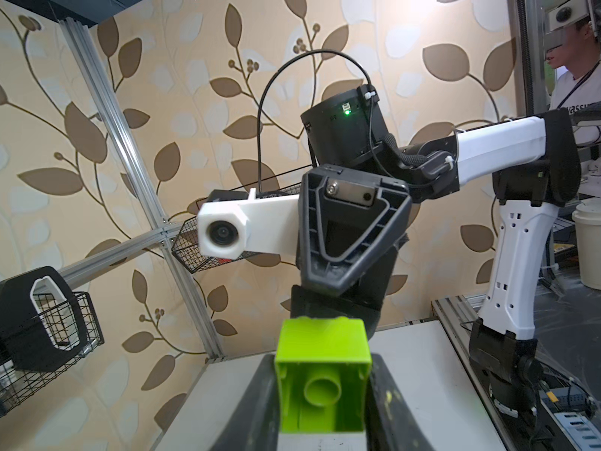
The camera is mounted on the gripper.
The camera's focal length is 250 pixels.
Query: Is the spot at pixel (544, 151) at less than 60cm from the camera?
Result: Yes.
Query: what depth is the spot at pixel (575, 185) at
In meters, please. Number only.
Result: 0.316
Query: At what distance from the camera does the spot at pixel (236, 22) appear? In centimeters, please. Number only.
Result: 65.1
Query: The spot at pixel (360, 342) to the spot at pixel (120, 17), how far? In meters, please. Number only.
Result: 0.965
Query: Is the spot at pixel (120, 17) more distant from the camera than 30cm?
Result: Yes.
